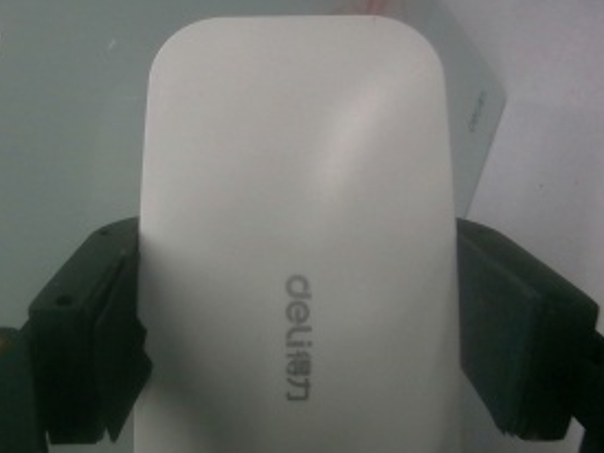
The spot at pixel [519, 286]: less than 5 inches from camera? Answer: Yep
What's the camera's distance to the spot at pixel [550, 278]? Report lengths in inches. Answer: Approximately 3.0 inches
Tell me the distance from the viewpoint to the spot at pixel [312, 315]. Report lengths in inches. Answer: Approximately 3.1 inches
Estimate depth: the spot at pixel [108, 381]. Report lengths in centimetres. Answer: Approximately 6.7 centimetres
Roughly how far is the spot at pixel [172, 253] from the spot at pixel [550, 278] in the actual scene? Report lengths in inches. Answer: Approximately 2.3 inches
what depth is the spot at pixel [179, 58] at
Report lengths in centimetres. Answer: Approximately 8.9 centimetres
